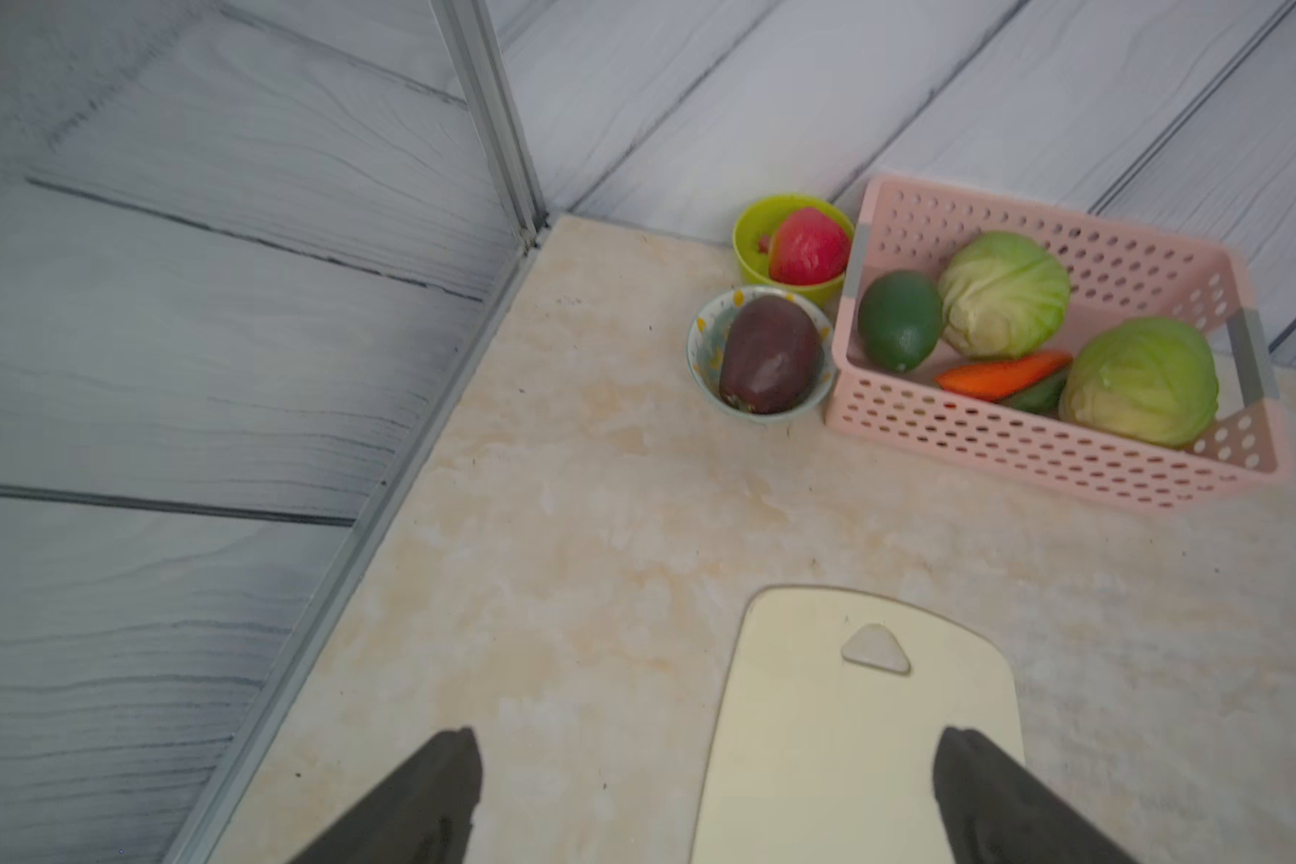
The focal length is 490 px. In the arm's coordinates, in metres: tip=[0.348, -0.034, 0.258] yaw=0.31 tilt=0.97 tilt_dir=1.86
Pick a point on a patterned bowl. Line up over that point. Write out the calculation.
Patterned bowl: pixel (706, 339)
Spot straight below the gripper: (670, 737)
Offset right in the image: about 0.026 m
Offset up in the image: about 0.265 m
Image right, in the arm's axes = (cos(yaw), sin(yaw)) = (cos(0.31), sin(0.31)) = (0.952, 0.305)
Image up, in the arm's axes = (-sin(yaw), cos(yaw)) = (-0.305, 0.952)
Move = offset right * image right + offset up * image up = 0.026 * (0.952, 0.305) + 0.265 * (-0.305, 0.952) = (-0.056, 0.260) m
Target = tip + move = (0.348, -0.034) + (-0.056, 0.260) = (0.292, 0.226) m
Length of the move = sqrt((-0.056)^2 + 0.260^2) = 0.266 m
Lined up before the move (within 0.02 m)? 0.266 >= 0.02, so no
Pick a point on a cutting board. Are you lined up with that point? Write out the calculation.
Cutting board: pixel (853, 674)
Spot straight below the gripper: (670, 737)
Offset right in the image: about 0.120 m
Offset up in the image: about 0.034 m
Image right, in the arm's axes = (cos(yaw), sin(yaw)) = (cos(0.31), sin(0.31)) = (0.952, 0.305)
Image up, in the arm's axes = (-sin(yaw), cos(yaw)) = (-0.305, 0.952)
Move = offset right * image right + offset up * image up = 0.120 * (0.952, 0.305) + 0.034 * (-0.305, 0.952) = (0.104, 0.069) m
Target = tip + move = (0.348, -0.034) + (0.104, 0.069) = (0.452, 0.035) m
Length of the move = sqrt(0.104^2 + 0.069^2) = 0.125 m
Lined up (within 0.02 m)? 0.125 >= 0.02, so no
